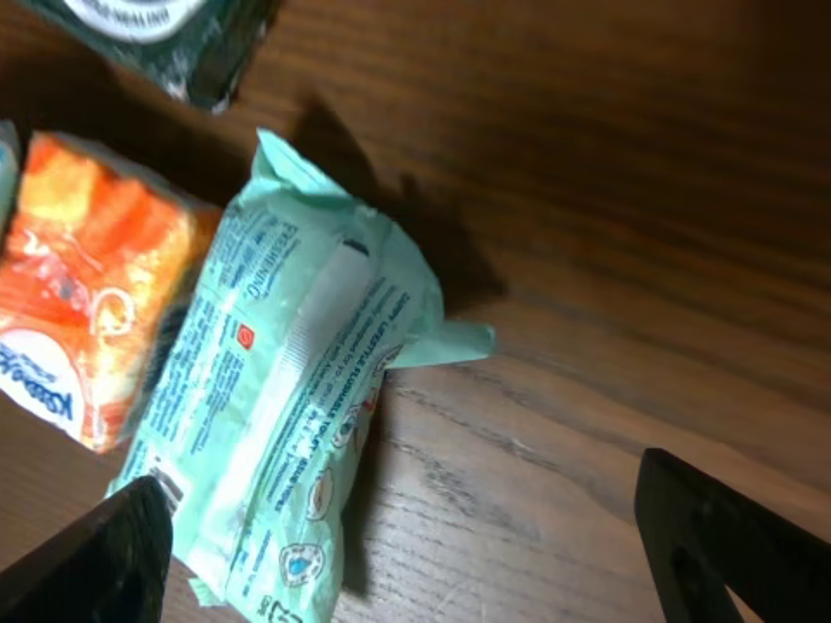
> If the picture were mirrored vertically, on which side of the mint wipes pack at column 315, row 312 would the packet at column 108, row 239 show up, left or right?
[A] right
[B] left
[B] left
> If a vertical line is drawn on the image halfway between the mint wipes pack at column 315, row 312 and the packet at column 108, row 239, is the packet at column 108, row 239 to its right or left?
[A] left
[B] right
[A] left
